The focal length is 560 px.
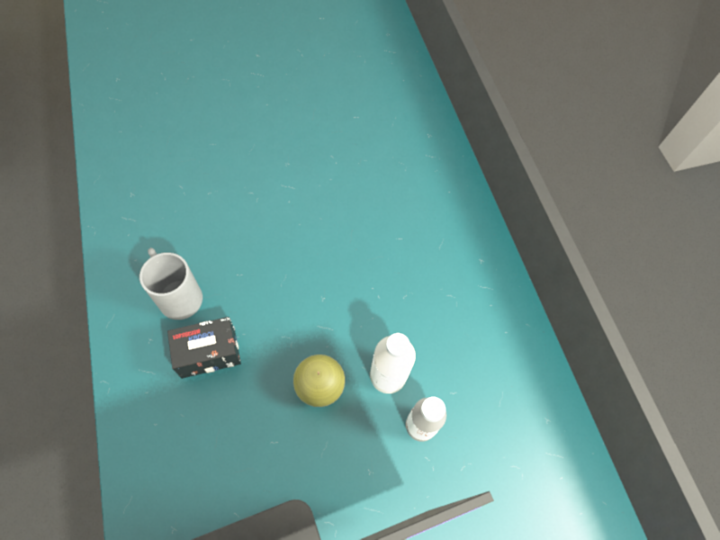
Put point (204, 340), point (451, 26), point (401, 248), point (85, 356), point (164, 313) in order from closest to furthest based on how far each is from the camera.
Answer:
point (204, 340)
point (164, 313)
point (401, 248)
point (451, 26)
point (85, 356)

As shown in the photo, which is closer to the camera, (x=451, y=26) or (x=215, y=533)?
(x=215, y=533)

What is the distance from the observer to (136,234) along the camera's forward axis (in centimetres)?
97.8

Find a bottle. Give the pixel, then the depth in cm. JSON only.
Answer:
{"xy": [391, 363], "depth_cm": 76.3}

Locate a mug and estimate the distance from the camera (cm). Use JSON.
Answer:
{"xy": [166, 280], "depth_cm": 92.0}

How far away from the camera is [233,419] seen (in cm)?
84.7

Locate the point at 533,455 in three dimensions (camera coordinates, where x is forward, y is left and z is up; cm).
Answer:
(84.2, -26.1, -28.0)

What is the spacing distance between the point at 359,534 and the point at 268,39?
3.212 feet

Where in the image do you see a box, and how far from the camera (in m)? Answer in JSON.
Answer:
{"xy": [203, 347], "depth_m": 0.834}

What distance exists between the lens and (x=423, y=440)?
83.7 centimetres

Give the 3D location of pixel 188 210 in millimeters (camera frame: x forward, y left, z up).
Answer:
(1004, 308, 108)

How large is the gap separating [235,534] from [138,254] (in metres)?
0.48

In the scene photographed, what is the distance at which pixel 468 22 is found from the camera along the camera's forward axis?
101.75 inches

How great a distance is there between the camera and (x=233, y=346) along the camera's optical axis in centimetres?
83.7

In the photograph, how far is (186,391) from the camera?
2.828 ft

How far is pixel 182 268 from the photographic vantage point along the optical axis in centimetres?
89.2

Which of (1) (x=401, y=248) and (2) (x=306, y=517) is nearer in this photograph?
(2) (x=306, y=517)

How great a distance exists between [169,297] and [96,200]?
1.001ft

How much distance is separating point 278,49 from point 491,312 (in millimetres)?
711

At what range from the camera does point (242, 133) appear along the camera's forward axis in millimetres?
1083
